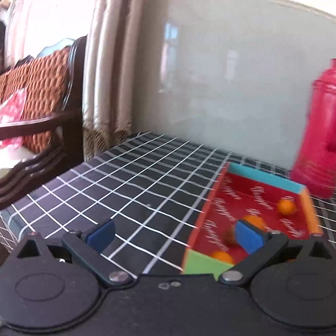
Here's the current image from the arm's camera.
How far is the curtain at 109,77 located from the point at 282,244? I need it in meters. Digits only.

0.632

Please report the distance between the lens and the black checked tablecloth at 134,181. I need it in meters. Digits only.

0.371

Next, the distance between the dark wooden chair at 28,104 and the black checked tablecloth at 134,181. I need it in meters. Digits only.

0.832

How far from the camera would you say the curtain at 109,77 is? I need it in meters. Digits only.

0.555

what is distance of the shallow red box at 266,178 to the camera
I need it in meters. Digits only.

0.332

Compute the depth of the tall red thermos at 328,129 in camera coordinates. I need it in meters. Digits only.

0.313

